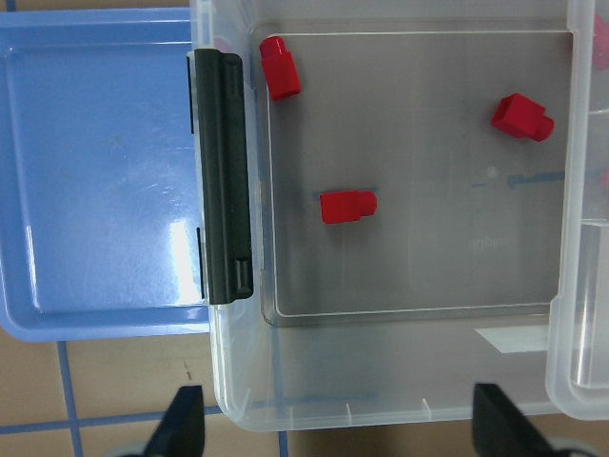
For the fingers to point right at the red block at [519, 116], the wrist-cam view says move up.
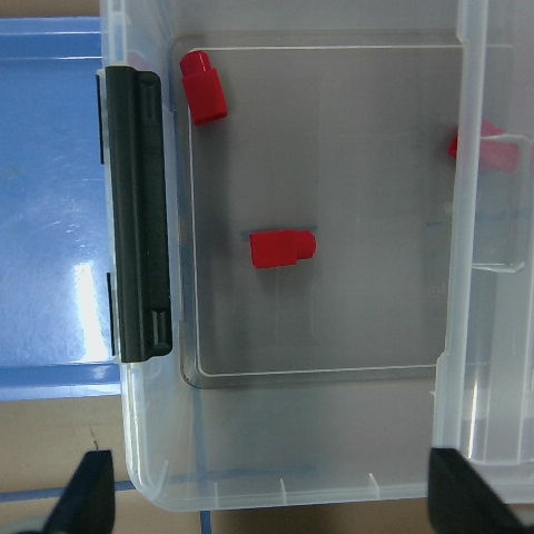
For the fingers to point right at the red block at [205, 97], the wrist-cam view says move up.
